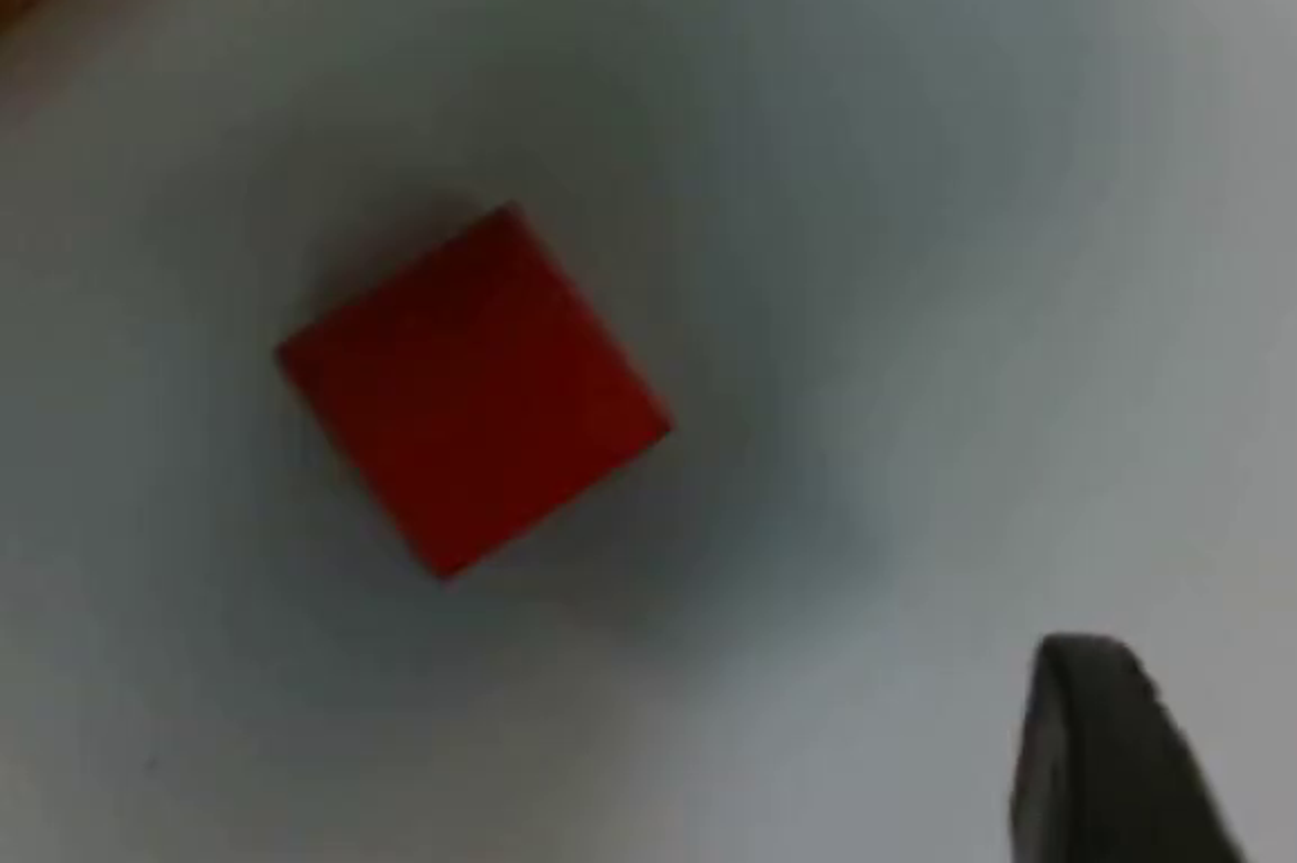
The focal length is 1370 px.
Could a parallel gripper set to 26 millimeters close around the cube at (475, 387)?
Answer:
no
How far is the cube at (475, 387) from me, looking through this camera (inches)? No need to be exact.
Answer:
9 inches
